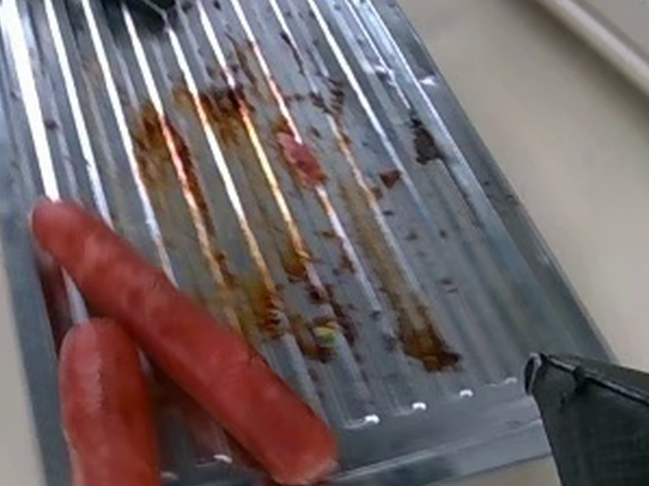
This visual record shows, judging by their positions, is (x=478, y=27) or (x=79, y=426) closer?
(x=79, y=426)

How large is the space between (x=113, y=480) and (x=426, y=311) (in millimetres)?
106

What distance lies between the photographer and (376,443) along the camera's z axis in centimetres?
20.9

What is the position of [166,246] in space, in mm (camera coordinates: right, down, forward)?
(-47, 1, 251)

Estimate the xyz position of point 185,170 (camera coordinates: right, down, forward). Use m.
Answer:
(-0.044, -0.023, 0.272)

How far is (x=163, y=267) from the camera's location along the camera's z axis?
24.5cm

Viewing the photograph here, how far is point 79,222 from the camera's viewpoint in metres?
0.226

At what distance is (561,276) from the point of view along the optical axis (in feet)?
0.833

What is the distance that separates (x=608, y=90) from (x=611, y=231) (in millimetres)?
76

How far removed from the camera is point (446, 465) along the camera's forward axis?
0.674ft

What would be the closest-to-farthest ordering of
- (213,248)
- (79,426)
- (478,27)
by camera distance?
(79,426)
(213,248)
(478,27)

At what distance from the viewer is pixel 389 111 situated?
0.980 ft

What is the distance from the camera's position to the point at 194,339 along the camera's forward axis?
0.201 metres

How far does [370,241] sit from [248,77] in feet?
0.267

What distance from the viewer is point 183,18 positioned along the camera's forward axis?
31.7 cm

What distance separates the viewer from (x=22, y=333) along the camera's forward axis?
0.213 m

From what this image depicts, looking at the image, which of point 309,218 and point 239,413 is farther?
point 309,218

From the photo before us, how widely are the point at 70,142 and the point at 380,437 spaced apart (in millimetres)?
138

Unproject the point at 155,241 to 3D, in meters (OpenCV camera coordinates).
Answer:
(-0.050, 0.000, 0.252)

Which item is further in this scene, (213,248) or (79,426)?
(213,248)

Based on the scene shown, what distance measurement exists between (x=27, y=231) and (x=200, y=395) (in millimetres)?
79

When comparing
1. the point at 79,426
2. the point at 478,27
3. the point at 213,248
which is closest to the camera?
the point at 79,426

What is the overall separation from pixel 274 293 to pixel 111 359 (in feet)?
0.208
